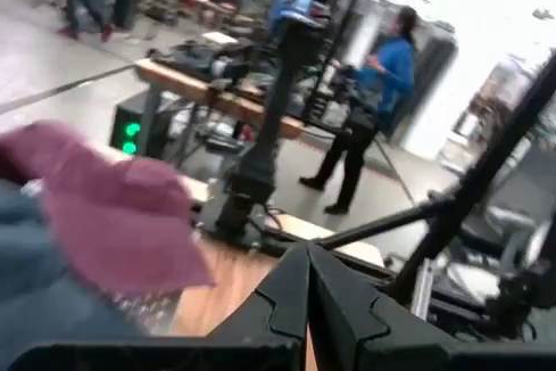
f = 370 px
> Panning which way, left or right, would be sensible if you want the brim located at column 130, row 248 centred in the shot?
left
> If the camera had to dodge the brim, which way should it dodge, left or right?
right
